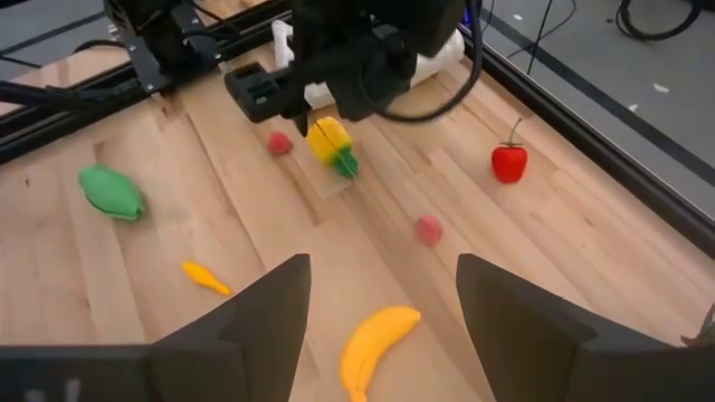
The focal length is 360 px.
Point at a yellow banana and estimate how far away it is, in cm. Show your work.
Location: (378, 341)
Endpoints: (351, 334), (384, 355)
Apparent span = √((384 − 351)² + (355 − 334)²) = 39 px
Physical span ≈ 3.5 cm
Depth = focal length × physical span ÷ apparent span = 360 × 3.5 ÷ 39 = 32.3 cm
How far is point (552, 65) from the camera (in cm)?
165.6
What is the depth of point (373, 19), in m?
0.268
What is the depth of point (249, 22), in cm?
59.1
